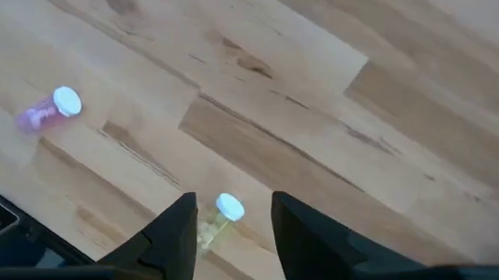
- Which side of the photo, bottom or top, should a crop start from so that the pink-filled bottle at <59, 106> disappears before the small white-capped bottle at <229, 212>?
= top
- On the horizontal interval spanning the centers of the pink-filled bottle at <59, 106> and the small white-capped bottle at <229, 212>, which end, left or right, is the pink-filled bottle at <59, 106> at?
= left
- Does moving the small white-capped bottle at <229, 212> leftward, as the camera sees it, eat into the gap between it and the pink-filled bottle at <59, 106>?
= yes
